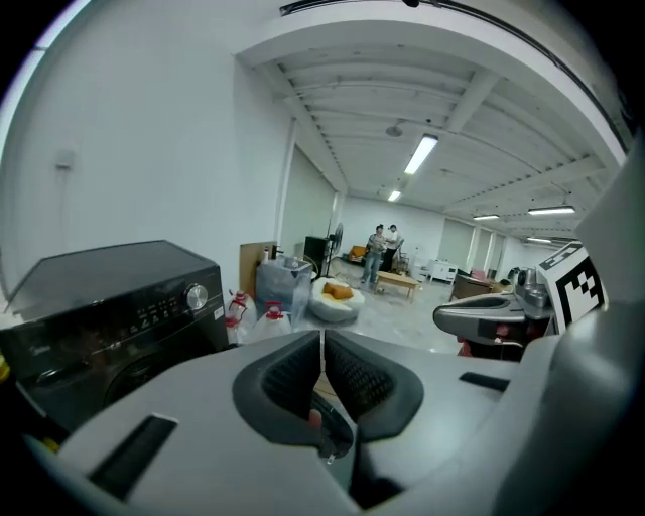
* **the point at (208, 226) camera distance:** 4 ft
* **measured depth of the point at (218, 140):** 3 ft
* **distance camera to the point at (257, 229):** 6 ft
* **depth to the point at (273, 298):** 6 ft
* **the point at (394, 220) z-depth:** 18 ft
* **measured depth of the point at (378, 249):** 13 ft
* **sensor-to-point at (376, 260) distance:** 13 ft
